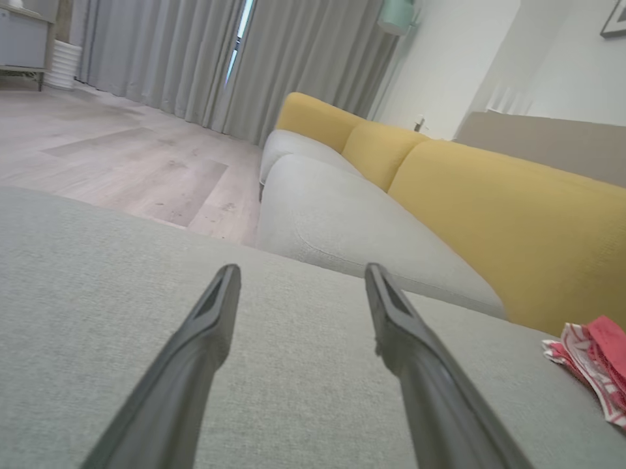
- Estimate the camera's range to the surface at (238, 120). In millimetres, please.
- Looks like 3467 millimetres.
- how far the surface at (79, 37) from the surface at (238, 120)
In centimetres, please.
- Close to 167.1 centimetres.
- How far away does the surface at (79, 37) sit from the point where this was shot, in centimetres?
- Depth: 296.2 centimetres.
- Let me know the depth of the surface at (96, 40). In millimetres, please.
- Roughly 3000 millimetres.
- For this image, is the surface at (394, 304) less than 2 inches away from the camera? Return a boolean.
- False
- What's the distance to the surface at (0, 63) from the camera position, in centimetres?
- The surface at (0, 63) sits about 177.4 centimetres away.
